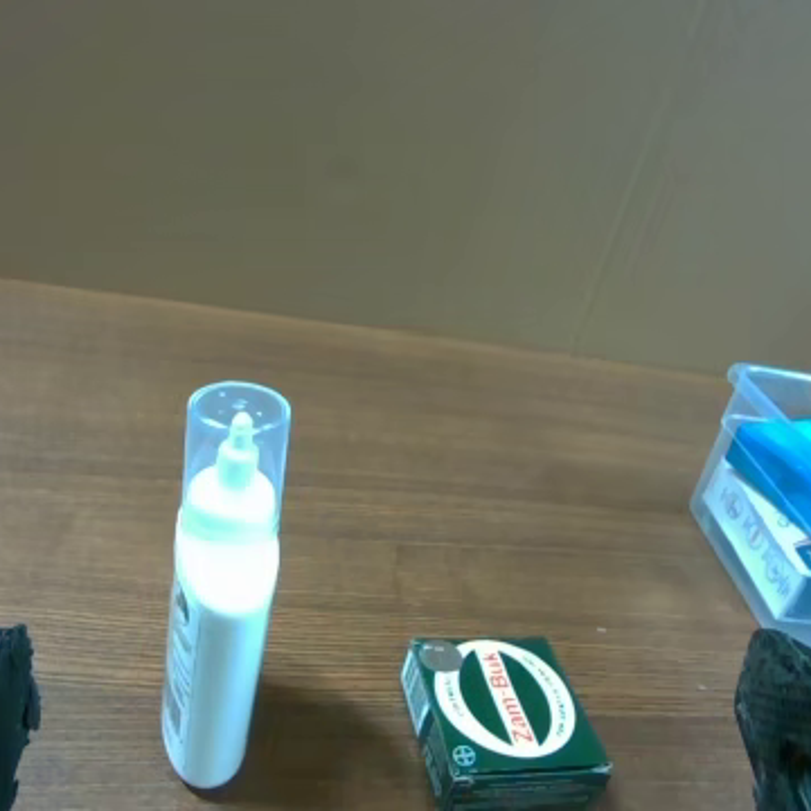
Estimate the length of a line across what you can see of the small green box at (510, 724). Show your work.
True size: about 6.6 cm
Opposite edges: (414, 727), (587, 723)
Size in pixels = sqrt((587 - 414)^2 + (727 - 723)^2) = 173 px
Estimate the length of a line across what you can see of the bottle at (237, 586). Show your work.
True size: about 2.9 cm
Opposite edges: (174, 581), (272, 589)
Size in pixels = sqrt((272 - 174)^2 + (589 - 581)^2) = 98 px
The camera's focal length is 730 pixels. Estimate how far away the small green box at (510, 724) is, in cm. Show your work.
Distance = focal length * true size / size in pixels = 730 * 6.6 / 173 = 27.8 cm
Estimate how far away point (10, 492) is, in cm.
36.4
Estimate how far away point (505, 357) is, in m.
0.632
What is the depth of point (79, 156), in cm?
53.4
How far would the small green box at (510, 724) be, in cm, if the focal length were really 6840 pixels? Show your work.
Distance = focal length * true size / size in pixels = 6840 * 6.6 / 173 = 260.9 cm
